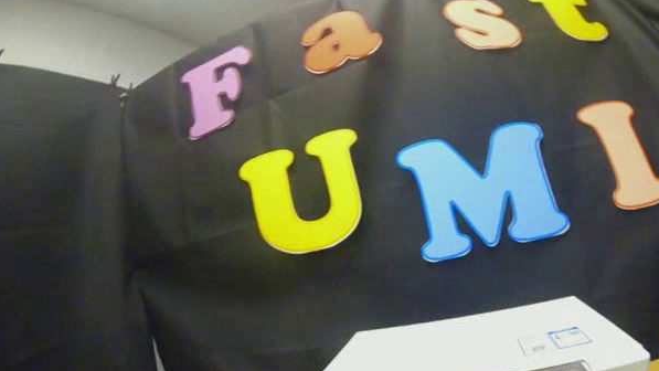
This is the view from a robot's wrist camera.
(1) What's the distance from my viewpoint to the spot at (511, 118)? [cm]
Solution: 77.0
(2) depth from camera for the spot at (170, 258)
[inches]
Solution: 39.5
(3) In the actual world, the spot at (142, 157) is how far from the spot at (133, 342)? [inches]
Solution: 27.5
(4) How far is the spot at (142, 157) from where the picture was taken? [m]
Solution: 1.132
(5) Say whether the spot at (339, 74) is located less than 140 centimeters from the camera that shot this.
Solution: yes
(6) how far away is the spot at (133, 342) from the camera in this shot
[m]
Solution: 0.871
